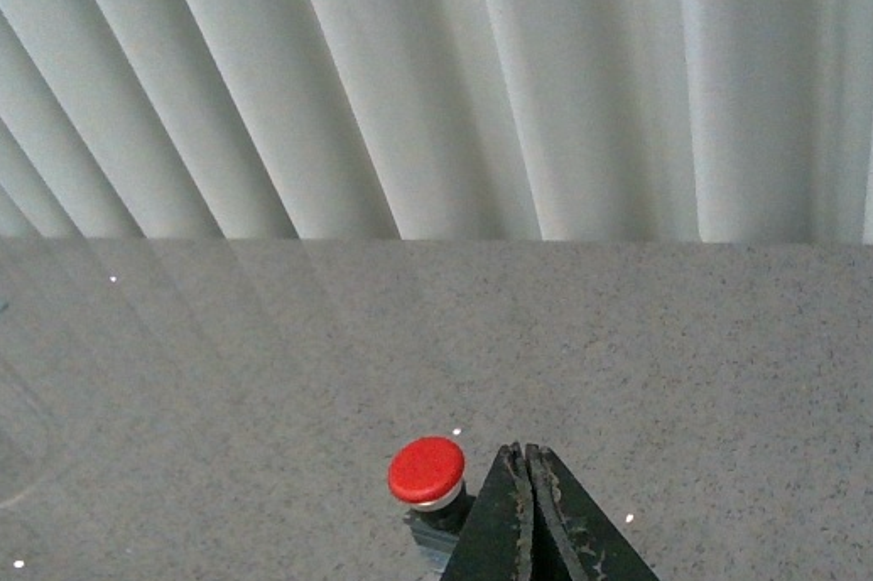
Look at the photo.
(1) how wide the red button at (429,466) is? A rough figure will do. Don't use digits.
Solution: Four centimetres.
